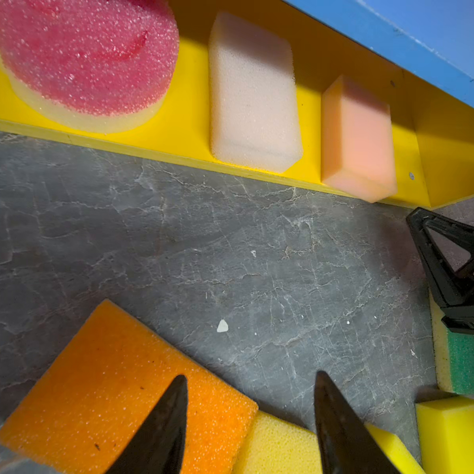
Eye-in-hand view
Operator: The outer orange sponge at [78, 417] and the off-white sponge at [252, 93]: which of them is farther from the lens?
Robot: the off-white sponge
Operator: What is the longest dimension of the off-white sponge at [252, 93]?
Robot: approximately 114 mm
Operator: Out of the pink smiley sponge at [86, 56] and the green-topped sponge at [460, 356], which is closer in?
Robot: the pink smiley sponge
